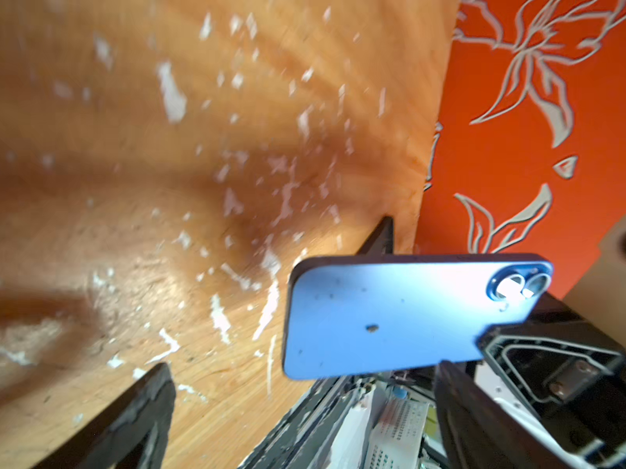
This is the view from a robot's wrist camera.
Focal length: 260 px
sensor-to-spot at 139,231 distance (inches): 4.1
true distance the spot at 321,271 to the spot at 528,186 (inches): 27.5
point-to-point distance the spot at 139,231–the spot at 515,108 (inches): 30.3
which nearer the spot at 321,271 vs the spot at 392,113: spot at 321,271
